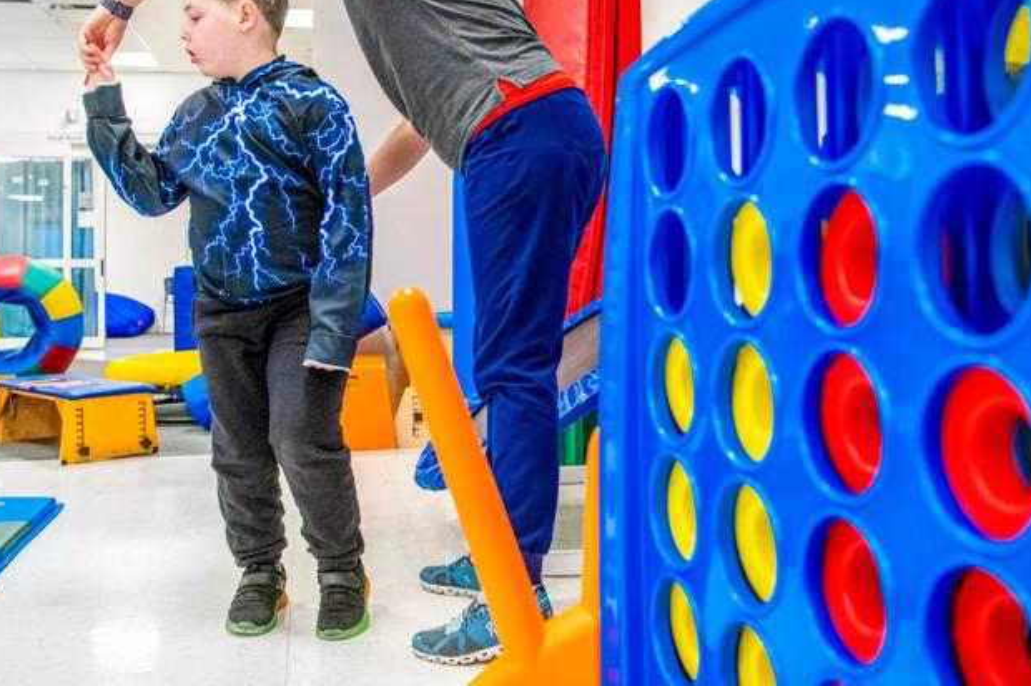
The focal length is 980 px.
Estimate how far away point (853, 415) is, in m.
0.371
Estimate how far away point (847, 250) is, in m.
0.369
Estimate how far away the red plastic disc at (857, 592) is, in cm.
37.7
